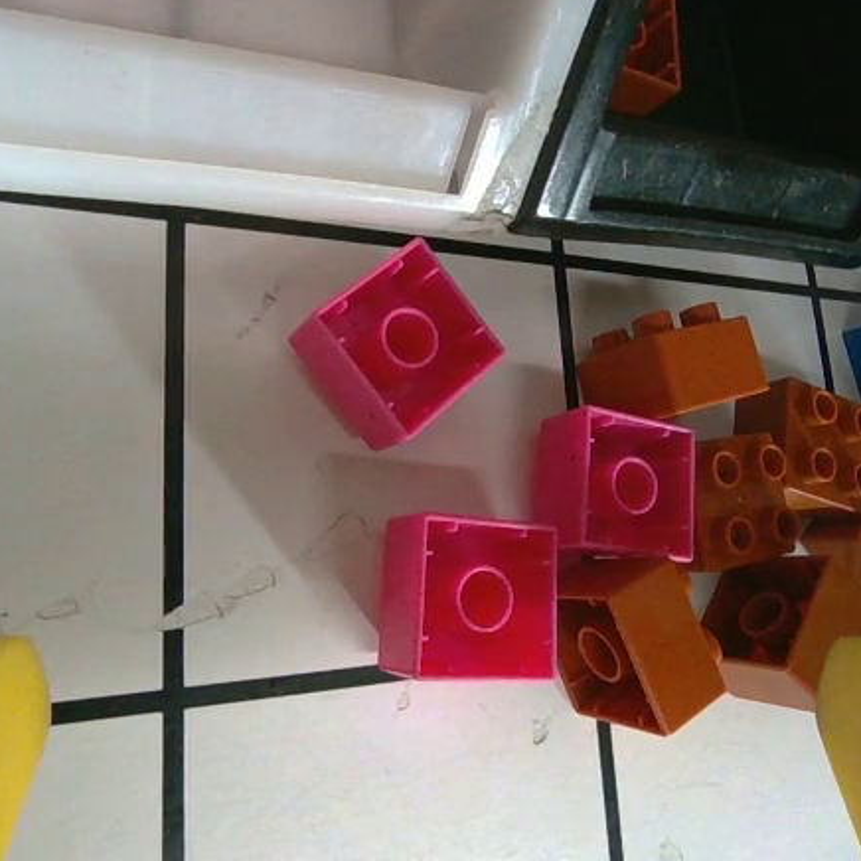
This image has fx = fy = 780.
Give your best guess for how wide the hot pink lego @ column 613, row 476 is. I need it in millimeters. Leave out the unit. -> 37
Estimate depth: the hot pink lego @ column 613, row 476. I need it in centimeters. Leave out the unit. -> 17.6
